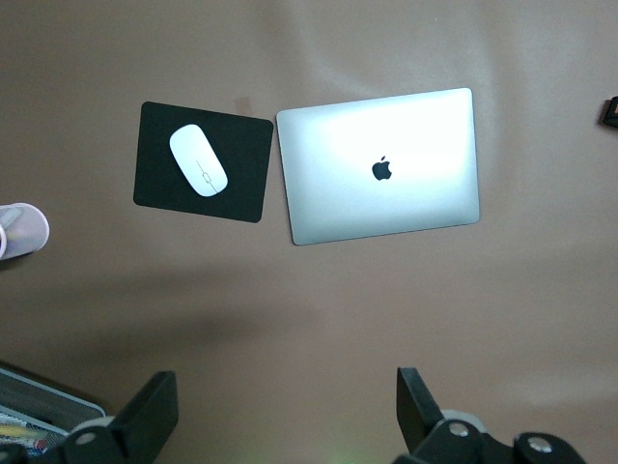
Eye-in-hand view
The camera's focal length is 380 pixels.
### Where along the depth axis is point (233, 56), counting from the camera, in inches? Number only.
22.3

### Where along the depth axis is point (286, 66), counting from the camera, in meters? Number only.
0.570

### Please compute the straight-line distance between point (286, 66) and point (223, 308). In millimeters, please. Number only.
400

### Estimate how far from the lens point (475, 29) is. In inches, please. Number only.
22.2

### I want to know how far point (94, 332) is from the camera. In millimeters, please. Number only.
631

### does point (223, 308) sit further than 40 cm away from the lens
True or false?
True

